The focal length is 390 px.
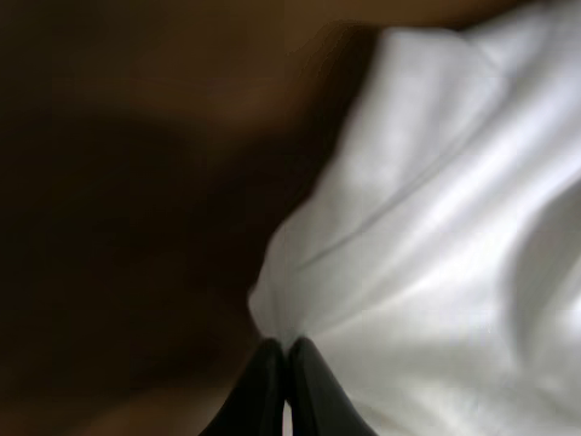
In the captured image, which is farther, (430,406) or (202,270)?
(430,406)

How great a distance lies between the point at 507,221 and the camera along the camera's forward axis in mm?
153

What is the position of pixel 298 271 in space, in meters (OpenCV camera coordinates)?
(0.003, 0.018, 0.134)

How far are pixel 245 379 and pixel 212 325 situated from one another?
0.182 feet

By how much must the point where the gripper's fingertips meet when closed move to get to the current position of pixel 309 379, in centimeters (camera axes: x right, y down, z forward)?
(0.5, -0.4, -2.3)

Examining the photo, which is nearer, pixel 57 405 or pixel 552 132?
pixel 57 405

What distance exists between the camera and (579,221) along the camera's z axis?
159 millimetres

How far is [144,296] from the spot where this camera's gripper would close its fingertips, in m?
0.05

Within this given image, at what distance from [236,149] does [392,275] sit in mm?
73

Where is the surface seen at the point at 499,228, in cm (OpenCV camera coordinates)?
(8.1, 0.4, 15.3)

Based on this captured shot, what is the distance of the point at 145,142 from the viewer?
127 millimetres

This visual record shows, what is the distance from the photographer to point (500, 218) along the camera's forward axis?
0.15 meters

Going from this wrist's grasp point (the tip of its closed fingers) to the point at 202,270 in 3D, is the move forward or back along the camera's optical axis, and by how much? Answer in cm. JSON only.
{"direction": "forward", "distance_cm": 3.0}

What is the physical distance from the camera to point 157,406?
0.397 feet

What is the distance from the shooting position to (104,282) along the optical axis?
0.400 feet

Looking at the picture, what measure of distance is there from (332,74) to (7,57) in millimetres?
105

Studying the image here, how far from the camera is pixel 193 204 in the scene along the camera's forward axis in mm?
127

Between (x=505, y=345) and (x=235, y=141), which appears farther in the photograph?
(x=505, y=345)

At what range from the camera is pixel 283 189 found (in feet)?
0.43

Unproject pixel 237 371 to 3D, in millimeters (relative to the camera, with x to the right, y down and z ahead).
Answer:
(-17, 49, 125)

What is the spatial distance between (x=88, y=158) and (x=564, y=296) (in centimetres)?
18.8

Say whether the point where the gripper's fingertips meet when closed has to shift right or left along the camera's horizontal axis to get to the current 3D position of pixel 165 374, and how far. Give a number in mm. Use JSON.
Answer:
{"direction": "left", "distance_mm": 37}

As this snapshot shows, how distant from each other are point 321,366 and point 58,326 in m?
0.09

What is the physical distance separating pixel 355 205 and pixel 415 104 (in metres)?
0.04

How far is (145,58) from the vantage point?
12.9cm
